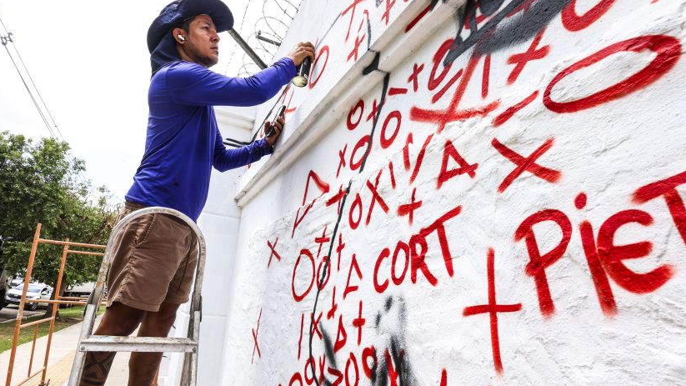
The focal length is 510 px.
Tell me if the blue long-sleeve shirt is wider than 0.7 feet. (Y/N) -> Y.
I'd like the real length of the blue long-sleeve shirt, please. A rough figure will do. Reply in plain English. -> Roughly 3 feet at its longest.
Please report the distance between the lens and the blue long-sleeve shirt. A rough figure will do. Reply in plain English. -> 7 feet, roughly.
